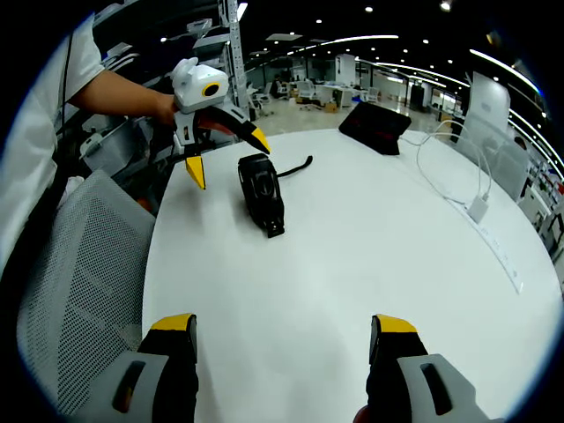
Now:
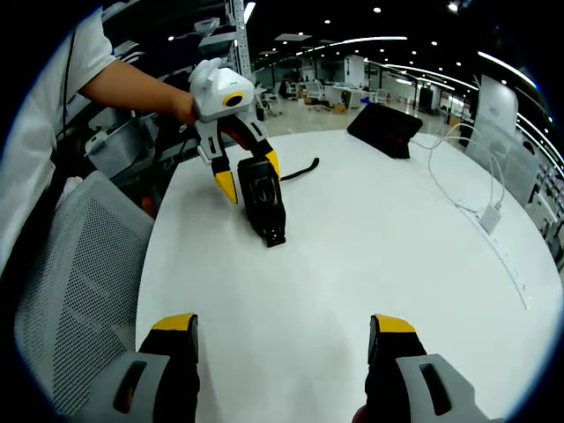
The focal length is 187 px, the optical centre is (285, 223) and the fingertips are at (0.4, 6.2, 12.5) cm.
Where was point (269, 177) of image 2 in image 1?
[268, 172]
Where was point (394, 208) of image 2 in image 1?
[385, 201]
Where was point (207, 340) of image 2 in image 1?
[206, 340]
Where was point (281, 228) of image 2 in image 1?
[280, 219]
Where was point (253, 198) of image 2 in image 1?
[254, 193]
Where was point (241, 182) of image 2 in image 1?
[242, 178]
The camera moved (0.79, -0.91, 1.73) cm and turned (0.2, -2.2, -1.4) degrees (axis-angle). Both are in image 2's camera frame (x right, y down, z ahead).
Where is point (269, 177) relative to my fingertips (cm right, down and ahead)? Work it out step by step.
In image 1: (268, 172)
Lens distortion: small
With the camera's turn undone = (268, 172) rotated by (-0.2, 2.2, 1.4) degrees = (276, 173)
Parallax in x = 276 − 269 = 7 px, too small to triangulate
Estimated depth ≈ 21.6 cm
Right of the camera = (x − centre x) × depth ÷ focal length = (269 − 285) × 21.6 ÷ 187 = -1.8 cm
Down from the camera = (y − centre y) × depth ÷ focal length = (177 − 223) × 21.6 ÷ 187 = -5.3 cm
Offset = (right, down, depth) − fingertips = (-1.8, -5.3, 21.6) − (0.4, 6.2, 12.5) = (-2.2, -11.5, 9.1) cm
Is that point where the fingertips would close? no
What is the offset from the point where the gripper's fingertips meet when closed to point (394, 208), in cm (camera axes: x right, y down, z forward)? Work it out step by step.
In image 1: (385, 201)
Lens distortion: too large to triangulate
Estimated depth ≈ 26.1 cm
Right of the camera ≈ 17.4 cm
Down from the camera ≈ -2.4 cm
Offset = (right, down, depth) − fingertips = (17.4, -2.4, 26.1) − (0.4, 6.2, 12.5) = (17.0, -8.6, 13.6) cm
Is that point where the fingertips would close? no
